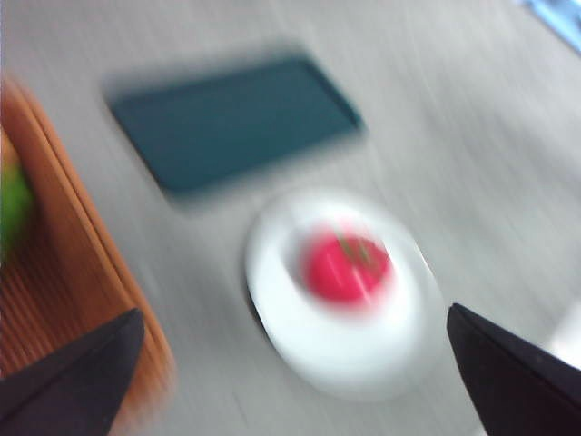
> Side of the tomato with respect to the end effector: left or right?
From what I can see, right.
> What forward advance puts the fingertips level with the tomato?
It's 21.4 centimetres.
